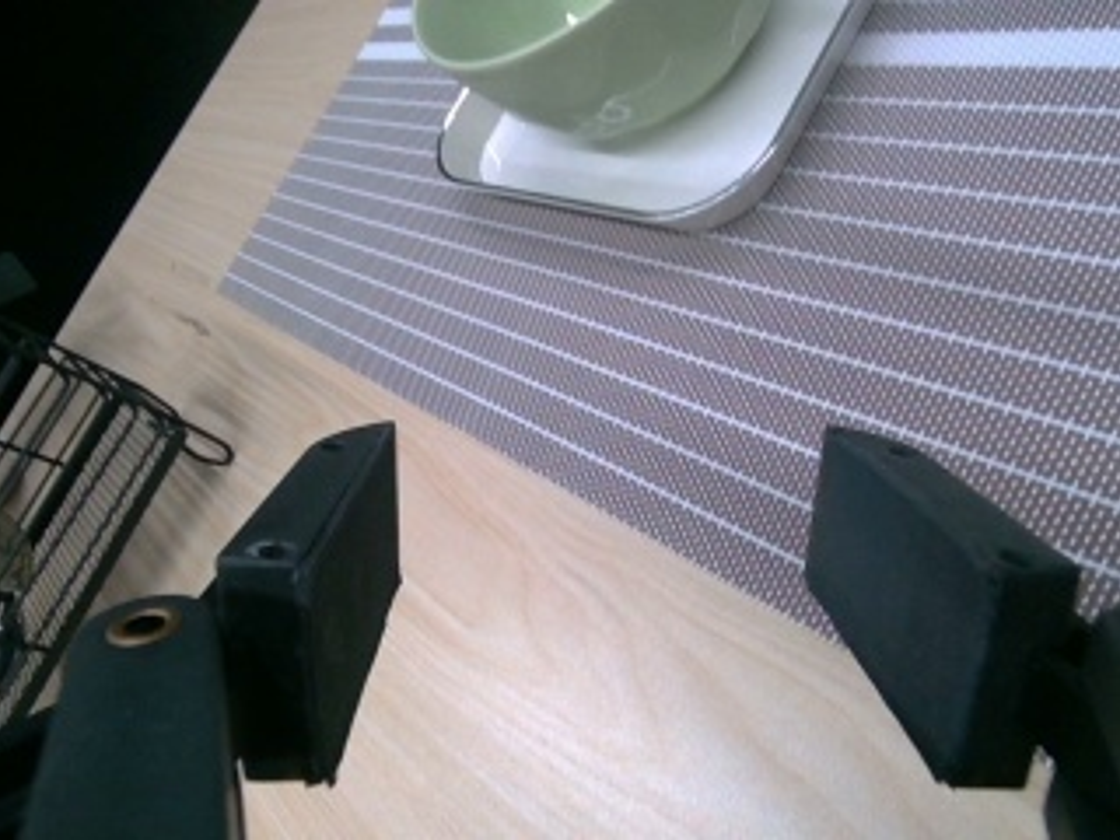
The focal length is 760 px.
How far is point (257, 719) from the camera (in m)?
0.071
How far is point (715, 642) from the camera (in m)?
0.185
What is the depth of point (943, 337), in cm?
17.9
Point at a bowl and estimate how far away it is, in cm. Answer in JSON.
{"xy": [579, 54], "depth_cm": 20.4}
